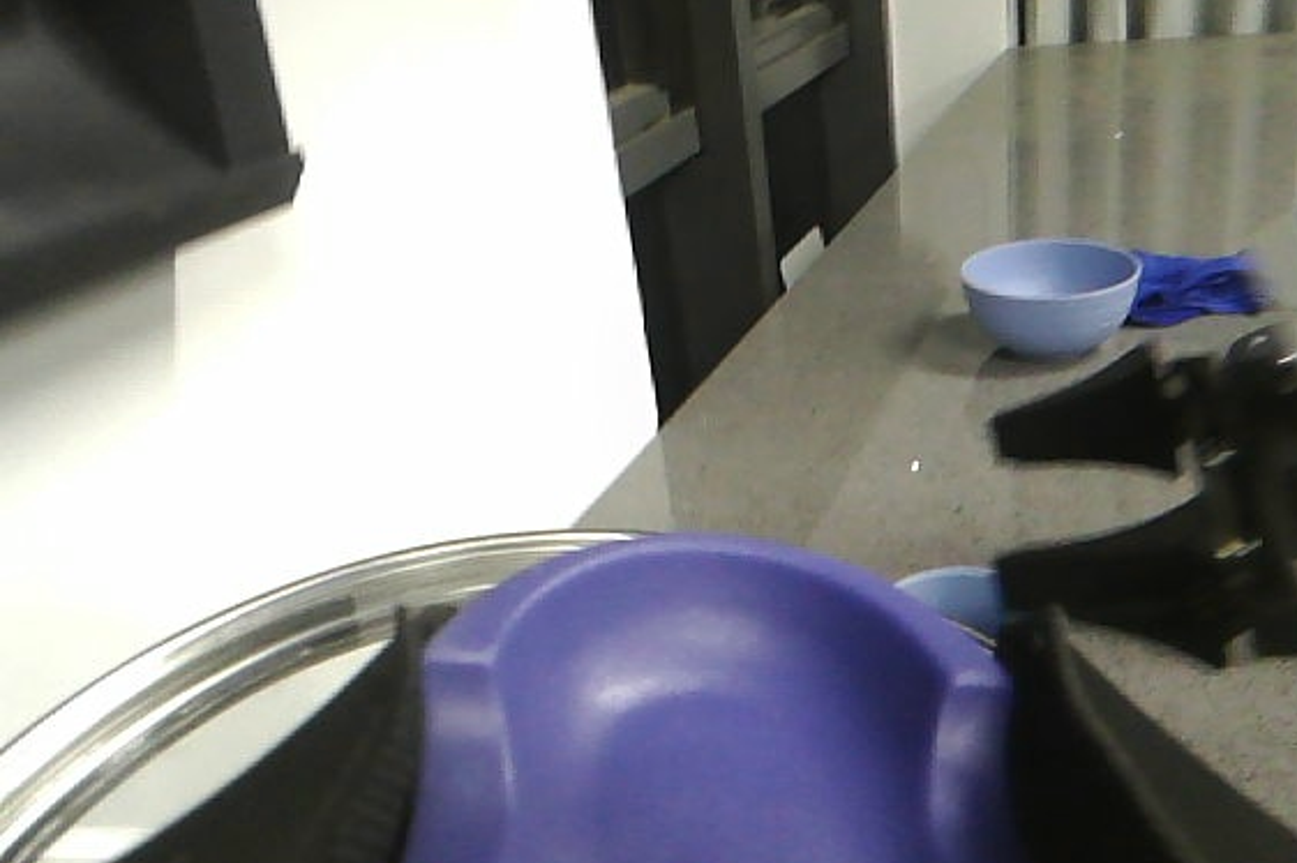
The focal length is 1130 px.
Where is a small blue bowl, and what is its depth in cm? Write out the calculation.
Location: (1048, 301)
Opposite edges: (968, 299), (1131, 299)
Span in pixels = 1131 - 968 = 163 px
Real span ~ 13.0 cm
Depth = focal length * real span / span in pixels = 1130 * 13.0 / 163 = 90.1 cm
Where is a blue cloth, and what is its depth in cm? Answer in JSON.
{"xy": [1182, 289], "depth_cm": 102.9}
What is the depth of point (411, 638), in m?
0.109
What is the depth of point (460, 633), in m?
0.115
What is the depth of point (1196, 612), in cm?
37.6
